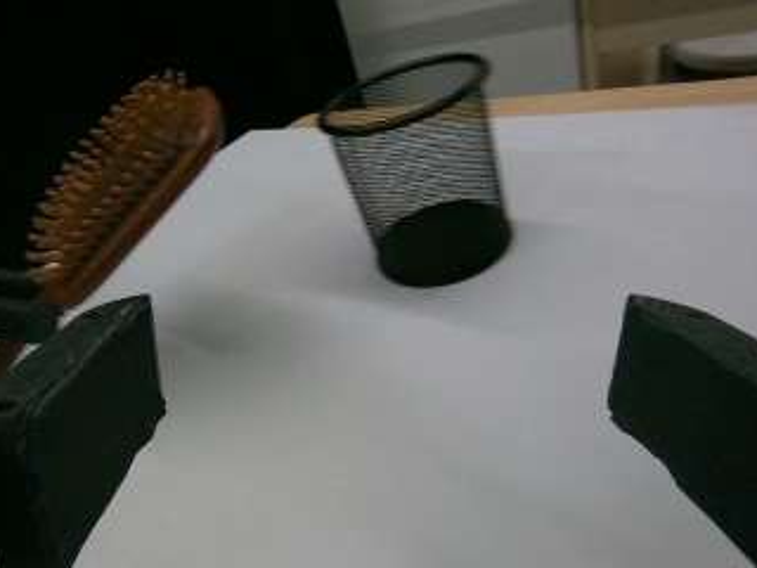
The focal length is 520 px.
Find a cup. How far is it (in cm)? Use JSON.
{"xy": [405, 124], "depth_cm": 23.0}
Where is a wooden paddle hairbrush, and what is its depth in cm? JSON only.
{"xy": [152, 145], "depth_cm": 26.2}
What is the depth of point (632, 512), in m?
0.158
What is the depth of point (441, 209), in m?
0.258
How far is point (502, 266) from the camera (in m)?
0.278
